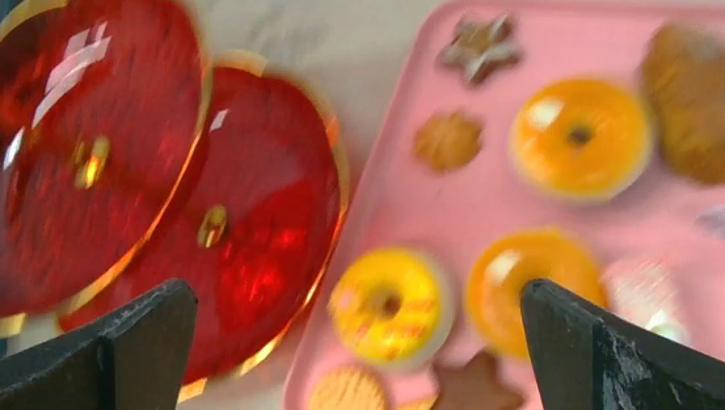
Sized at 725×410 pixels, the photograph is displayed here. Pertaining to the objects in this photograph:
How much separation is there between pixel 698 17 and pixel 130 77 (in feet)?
1.03

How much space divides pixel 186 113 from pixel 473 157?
170 mm

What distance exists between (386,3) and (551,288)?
332mm

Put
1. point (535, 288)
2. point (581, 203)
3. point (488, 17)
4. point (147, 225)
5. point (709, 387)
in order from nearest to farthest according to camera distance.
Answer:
point (709, 387)
point (535, 288)
point (147, 225)
point (581, 203)
point (488, 17)

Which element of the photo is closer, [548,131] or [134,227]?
[134,227]

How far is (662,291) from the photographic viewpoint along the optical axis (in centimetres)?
25.1

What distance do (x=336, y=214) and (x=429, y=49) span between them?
137 millimetres

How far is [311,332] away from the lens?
0.34 meters

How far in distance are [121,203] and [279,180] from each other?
0.13m

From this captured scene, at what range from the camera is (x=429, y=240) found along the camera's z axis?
1.110 ft

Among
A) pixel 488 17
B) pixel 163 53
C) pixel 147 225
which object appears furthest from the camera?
pixel 488 17

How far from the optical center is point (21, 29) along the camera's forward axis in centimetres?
32.4

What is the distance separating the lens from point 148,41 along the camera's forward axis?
29.5cm

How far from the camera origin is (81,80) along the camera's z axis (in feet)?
1.03

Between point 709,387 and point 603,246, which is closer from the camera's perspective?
point 709,387

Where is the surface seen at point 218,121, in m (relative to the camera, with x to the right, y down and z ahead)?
(-0.104, -0.060, 0.413)

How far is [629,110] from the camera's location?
0.29 meters

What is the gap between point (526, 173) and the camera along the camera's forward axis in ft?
0.98

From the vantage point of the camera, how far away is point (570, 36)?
35.1 cm

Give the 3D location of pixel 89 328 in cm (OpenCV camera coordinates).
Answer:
(-5.2, 2.3, 10.6)

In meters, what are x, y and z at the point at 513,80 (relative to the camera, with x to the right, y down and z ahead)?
(0.093, -0.077, 0.355)

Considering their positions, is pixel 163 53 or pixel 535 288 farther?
pixel 163 53

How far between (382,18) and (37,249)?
0.888 feet
